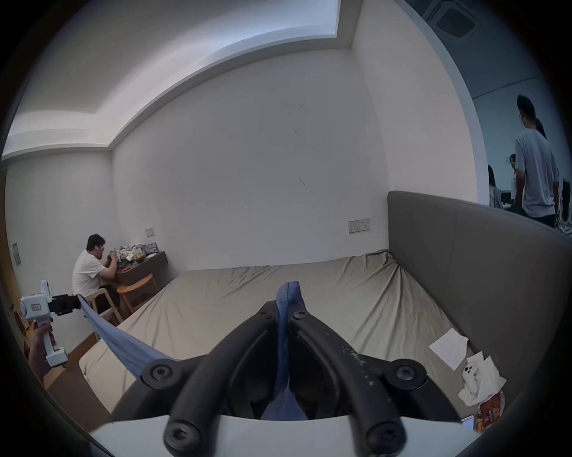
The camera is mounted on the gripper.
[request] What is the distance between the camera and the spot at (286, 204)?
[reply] 129.7 cm or so.
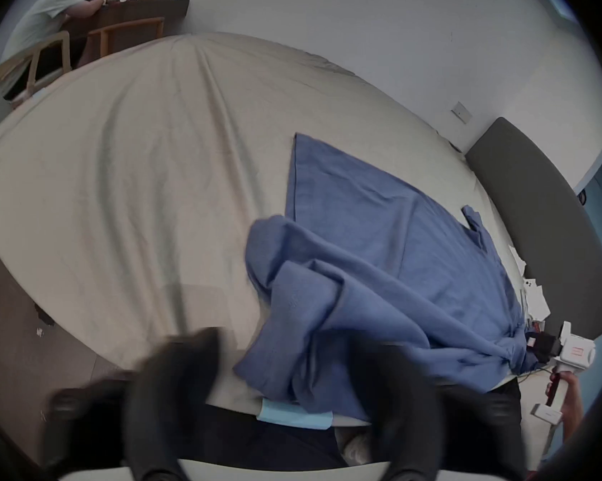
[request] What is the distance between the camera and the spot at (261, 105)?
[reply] 28.7 cm or so.
